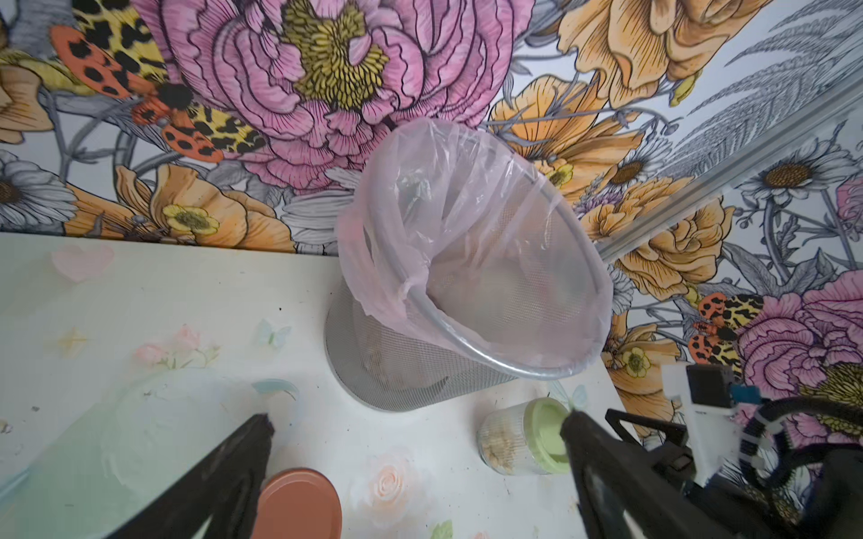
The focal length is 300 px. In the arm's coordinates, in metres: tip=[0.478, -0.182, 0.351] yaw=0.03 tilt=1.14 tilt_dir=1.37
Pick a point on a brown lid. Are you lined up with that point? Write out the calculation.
Brown lid: at (298, 502)
Spot straight below the gripper: (302, 470)
Error right in the image ≈ 0.001 m
Error up in the image ≈ -0.021 m
Image right, in the arm's axes = (cos(yaw), sin(yaw)) = (cos(0.03), sin(0.03)) = (1.000, 0.030)
Image up, in the arm's axes = (-sin(yaw), cos(yaw)) = (-0.030, 1.000)
Move = error right × image right + error up × image up = 0.001 × (1.000, 0.030) + (-0.021) × (-0.030, 1.000) = (0.002, -0.021) m
Goal = tip + move = (0.478, -0.182) + (0.002, -0.021) = (0.480, -0.203) m
Distance to move = √(0.002² + (-0.021)²) = 0.021 m
Lined up (within 0.02 m)? 0.021 ≥ 0.02, so no
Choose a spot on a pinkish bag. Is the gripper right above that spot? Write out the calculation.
Pinkish bag: at (474, 268)
Spot straight below the gripper: (302, 470)
Error right in the image ≈ 0.191 m
Error up in the image ≈ 0.240 m
Image right, in the arm's axes = (cos(yaw), sin(yaw)) = (cos(0.03), sin(0.03)) = (1.000, 0.030)
Image up, in the arm's axes = (-sin(yaw), cos(yaw)) = (-0.030, 1.000)
Move = error right × image right + error up × image up = 0.191 × (1.000, 0.030) + 0.240 × (-0.030, 1.000) = (0.184, 0.246) m
Goal = tip + move = (0.478, -0.182) + (0.184, 0.246) = (0.662, 0.064) m
Distance to move = √(0.184² + 0.246²) = 0.307 m
Lined up (within 0.02 m)? 0.307 ≥ 0.02, so no
